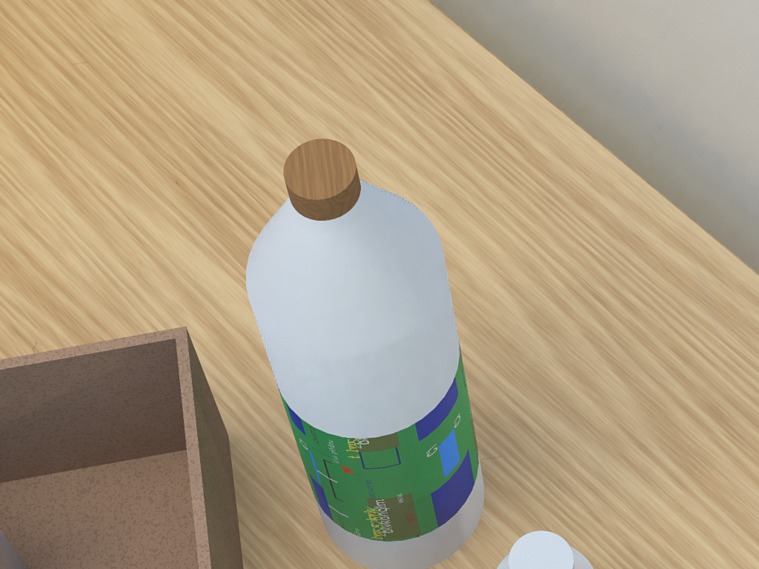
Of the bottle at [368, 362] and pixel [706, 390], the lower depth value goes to the bottle at [368, 362].
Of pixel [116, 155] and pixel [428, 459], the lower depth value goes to pixel [428, 459].
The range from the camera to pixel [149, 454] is 1163mm.
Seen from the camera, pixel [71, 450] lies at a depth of 1147mm.
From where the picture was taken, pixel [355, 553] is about 1111mm away.
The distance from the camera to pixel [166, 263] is 1232mm.
